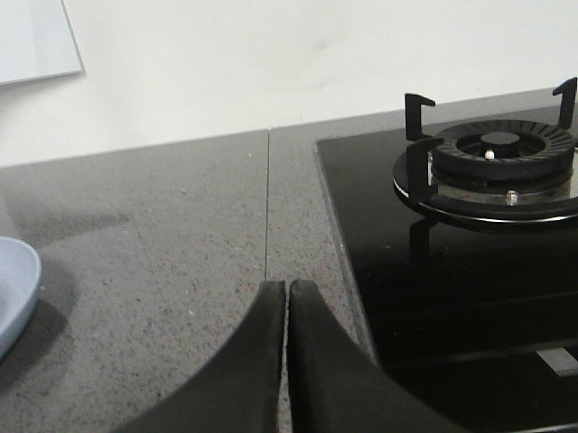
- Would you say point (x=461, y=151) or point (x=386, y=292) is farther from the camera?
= point (x=461, y=151)
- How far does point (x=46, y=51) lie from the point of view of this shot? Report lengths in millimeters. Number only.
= 576
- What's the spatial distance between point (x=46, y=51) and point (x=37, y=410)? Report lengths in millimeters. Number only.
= 495
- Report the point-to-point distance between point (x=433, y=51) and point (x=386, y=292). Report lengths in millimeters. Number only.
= 434
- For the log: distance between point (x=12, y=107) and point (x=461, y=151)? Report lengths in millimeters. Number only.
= 581
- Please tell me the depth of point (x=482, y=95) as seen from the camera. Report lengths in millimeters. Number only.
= 620
